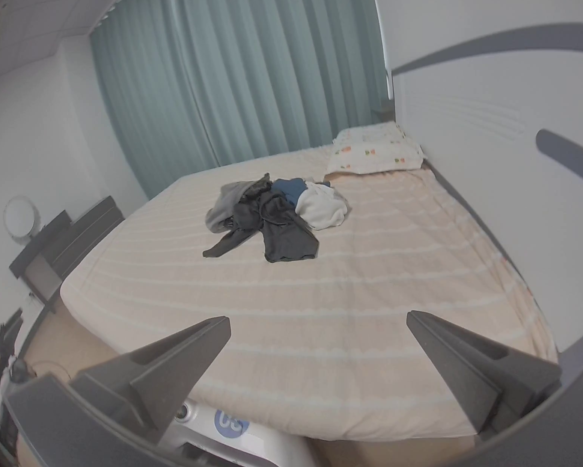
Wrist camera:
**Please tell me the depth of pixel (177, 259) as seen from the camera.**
64.0 centimeters

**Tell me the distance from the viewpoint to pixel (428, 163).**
64.1 centimeters

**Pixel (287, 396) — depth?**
25.5 centimeters

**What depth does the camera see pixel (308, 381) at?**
26.5 centimeters

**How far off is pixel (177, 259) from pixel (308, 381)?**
58.4 centimeters

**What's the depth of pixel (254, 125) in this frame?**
160.4 centimeters

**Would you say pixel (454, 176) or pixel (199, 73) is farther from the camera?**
pixel (199, 73)

